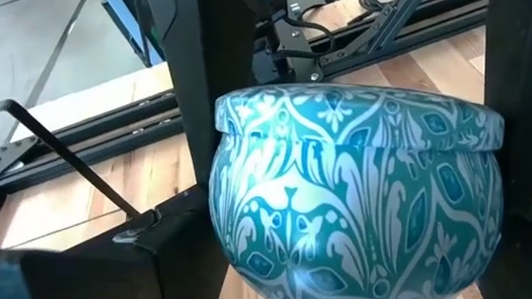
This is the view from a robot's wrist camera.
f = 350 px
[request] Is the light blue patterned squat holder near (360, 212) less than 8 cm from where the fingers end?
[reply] Yes.
